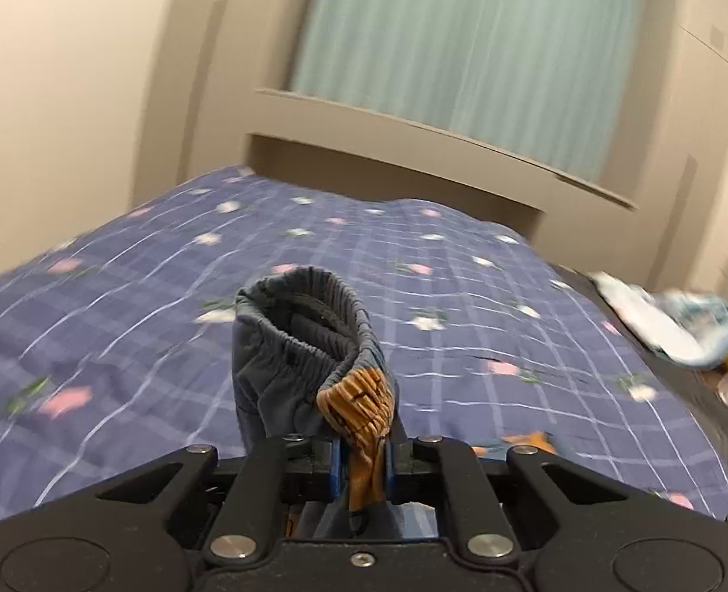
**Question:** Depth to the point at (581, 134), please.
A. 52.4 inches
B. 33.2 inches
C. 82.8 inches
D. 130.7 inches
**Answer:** C

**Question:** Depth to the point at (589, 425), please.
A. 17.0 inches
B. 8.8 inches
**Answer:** A

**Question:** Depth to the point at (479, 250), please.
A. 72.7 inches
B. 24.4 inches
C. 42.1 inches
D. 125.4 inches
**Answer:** C

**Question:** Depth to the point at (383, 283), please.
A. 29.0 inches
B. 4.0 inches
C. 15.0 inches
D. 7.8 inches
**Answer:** A

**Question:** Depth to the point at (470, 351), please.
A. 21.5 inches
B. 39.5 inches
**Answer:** A

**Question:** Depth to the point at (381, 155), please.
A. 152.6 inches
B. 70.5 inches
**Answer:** B

